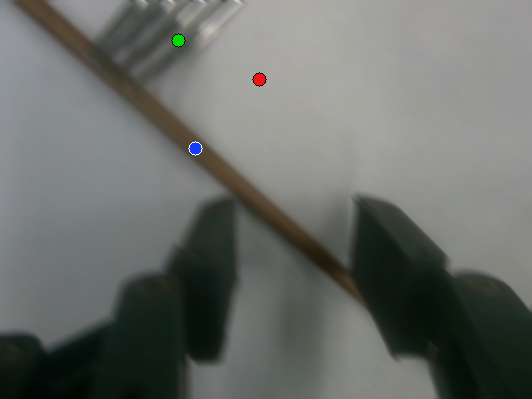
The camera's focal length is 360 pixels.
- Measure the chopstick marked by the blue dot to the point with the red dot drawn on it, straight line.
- 2.8 cm
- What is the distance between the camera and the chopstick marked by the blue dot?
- 10.7 cm
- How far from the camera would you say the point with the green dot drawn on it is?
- 10.4 cm
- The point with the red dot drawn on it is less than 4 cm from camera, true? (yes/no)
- no
